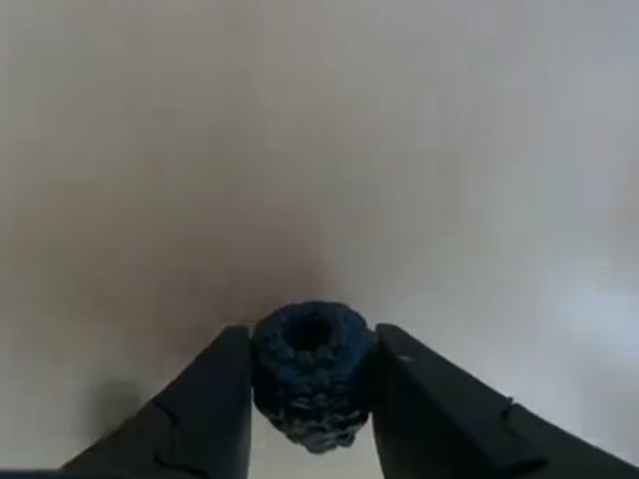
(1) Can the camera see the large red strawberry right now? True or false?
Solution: false
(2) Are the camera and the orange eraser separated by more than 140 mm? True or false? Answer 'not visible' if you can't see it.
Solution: not visible
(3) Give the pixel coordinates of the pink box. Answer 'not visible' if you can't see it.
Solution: not visible
